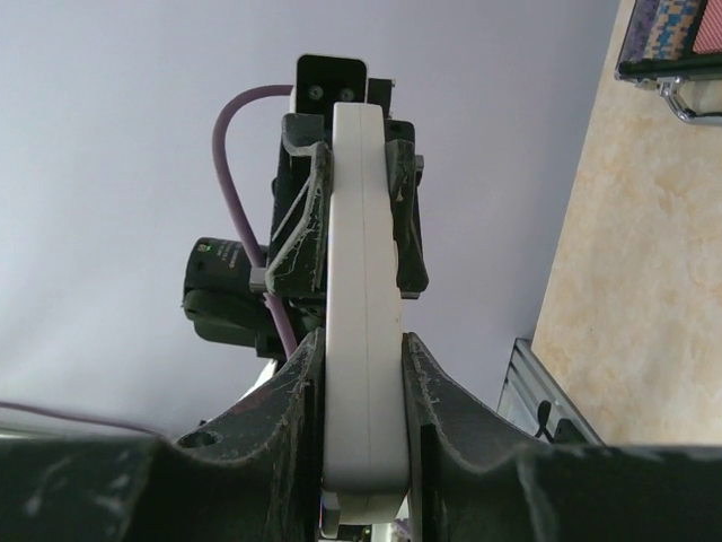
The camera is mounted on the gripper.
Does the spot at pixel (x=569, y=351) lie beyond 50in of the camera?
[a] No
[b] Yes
[a] No
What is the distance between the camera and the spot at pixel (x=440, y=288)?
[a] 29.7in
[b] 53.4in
[a] 29.7in
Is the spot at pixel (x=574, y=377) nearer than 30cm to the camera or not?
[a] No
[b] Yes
[a] No
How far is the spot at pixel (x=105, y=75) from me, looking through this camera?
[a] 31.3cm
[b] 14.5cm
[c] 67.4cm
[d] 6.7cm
[c] 67.4cm
